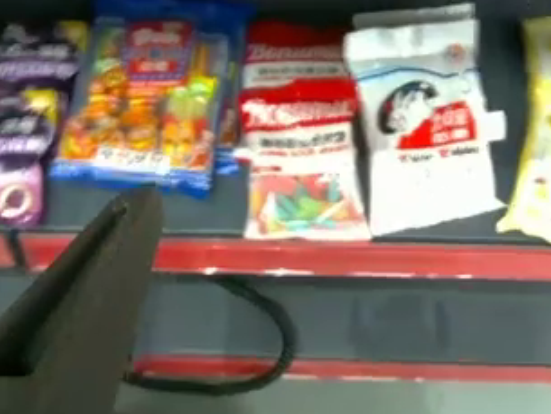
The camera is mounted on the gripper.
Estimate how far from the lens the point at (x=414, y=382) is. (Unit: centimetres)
96.6
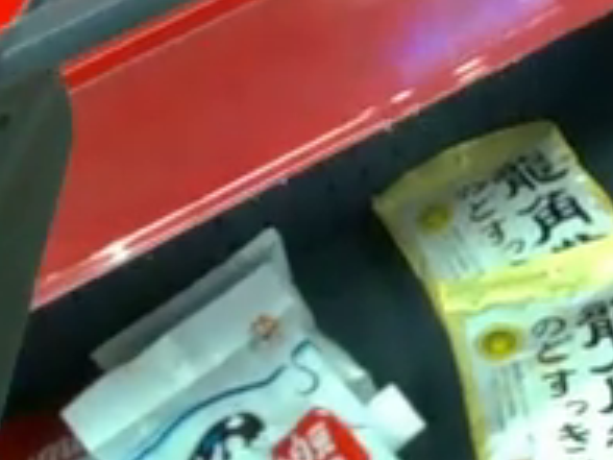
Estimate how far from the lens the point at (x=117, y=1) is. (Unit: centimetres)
19.9
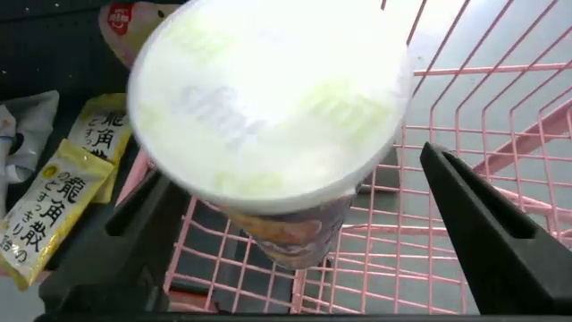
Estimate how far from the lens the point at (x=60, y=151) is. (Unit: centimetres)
48.0
